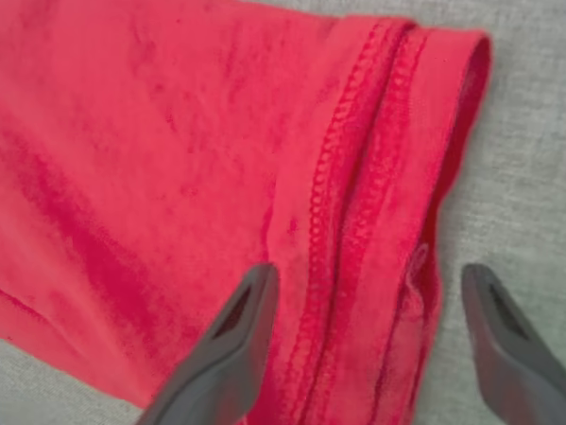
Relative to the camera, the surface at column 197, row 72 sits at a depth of 0.135 metres.
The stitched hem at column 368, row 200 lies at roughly 0.109 metres from the camera.
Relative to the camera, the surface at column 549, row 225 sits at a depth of 0.098 metres.
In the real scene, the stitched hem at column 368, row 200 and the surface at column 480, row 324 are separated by 0.040 metres, point to point.
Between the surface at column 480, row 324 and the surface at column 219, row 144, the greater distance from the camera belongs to the surface at column 219, row 144.
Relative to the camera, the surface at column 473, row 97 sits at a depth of 0.103 metres.
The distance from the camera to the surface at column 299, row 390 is 0.117 metres.
